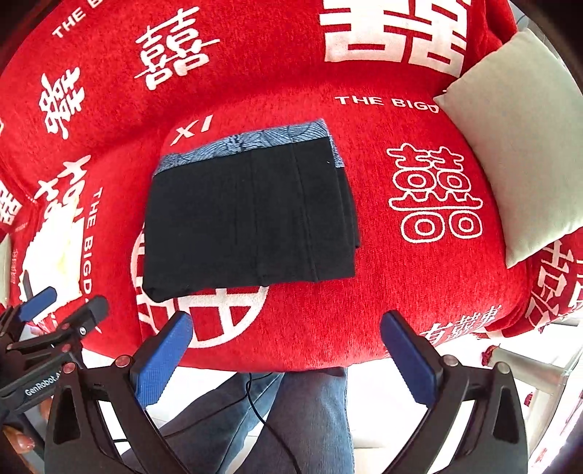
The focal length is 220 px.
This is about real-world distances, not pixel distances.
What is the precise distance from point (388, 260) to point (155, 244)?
313 mm

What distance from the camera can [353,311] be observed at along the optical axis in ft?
0.911

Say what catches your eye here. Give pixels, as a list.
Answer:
- pale cushion (517,139)

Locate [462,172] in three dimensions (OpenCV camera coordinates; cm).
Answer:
(31.0, -13.2, 28.5)

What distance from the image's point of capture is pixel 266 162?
25.2 centimetres

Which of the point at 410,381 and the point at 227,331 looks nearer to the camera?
the point at 410,381

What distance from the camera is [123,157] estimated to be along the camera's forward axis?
41.1 cm

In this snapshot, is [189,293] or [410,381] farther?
[189,293]

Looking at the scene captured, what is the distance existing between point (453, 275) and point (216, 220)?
0.341 m

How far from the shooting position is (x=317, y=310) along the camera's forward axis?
0.929 ft

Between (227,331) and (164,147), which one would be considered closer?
(227,331)

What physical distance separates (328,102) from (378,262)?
0.997 ft

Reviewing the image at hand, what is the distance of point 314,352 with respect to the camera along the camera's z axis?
291mm

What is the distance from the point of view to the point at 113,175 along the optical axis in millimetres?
400

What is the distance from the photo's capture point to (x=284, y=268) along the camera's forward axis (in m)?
0.230

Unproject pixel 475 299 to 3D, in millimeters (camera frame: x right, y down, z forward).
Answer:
(312, 86, 262)

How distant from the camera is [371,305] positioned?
0.277 m

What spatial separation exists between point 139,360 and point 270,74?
0.458 meters
